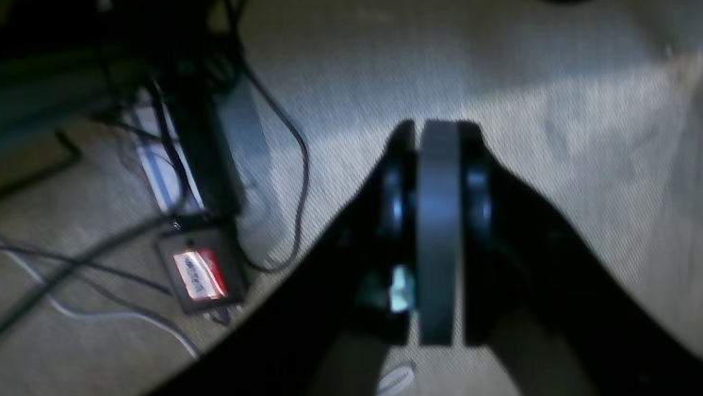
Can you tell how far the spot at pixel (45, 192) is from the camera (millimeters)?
829 mm
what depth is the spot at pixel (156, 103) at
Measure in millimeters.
703 mm
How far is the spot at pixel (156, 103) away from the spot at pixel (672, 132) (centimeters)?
80.7 cm
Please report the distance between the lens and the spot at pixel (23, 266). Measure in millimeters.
862 mm
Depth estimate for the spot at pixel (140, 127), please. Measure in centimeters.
72.6 cm
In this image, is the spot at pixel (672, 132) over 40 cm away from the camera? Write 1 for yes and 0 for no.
1
